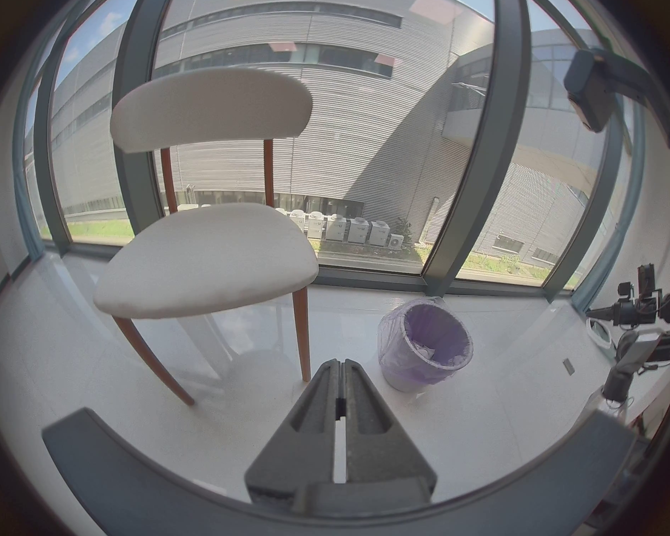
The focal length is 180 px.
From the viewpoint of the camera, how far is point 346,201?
603mm

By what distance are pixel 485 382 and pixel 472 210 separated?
56.9 centimetres

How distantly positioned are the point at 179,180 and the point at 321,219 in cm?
53.7

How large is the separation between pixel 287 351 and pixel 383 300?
0.391 metres

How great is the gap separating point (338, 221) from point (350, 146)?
25.2cm

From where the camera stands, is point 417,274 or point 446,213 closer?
point 446,213

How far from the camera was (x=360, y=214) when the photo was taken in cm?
63.0

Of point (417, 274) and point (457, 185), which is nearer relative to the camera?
point (457, 185)

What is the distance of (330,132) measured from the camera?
47.2 cm

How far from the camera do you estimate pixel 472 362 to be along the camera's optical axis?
502 mm

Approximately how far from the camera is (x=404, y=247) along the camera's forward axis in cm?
71.1

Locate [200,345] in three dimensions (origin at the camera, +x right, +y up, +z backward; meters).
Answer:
(-0.369, -0.213, -0.416)

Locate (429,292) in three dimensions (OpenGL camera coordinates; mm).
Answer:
(399, -101, -729)

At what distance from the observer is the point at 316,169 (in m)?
0.537

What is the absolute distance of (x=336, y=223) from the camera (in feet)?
2.120

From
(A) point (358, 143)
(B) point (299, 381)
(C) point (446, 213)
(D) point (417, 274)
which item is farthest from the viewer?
(D) point (417, 274)

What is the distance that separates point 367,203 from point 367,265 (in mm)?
253

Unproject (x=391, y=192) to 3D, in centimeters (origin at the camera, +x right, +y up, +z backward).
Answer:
(19.0, 25.5, -58.6)

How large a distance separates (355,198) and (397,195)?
0.144 metres

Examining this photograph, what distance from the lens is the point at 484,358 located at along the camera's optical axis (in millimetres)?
519

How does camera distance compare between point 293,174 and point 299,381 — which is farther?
point 293,174

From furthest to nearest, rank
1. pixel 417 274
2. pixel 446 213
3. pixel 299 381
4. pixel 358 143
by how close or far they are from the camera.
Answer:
pixel 417 274, pixel 446 213, pixel 358 143, pixel 299 381

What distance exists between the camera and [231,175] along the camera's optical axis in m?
0.516
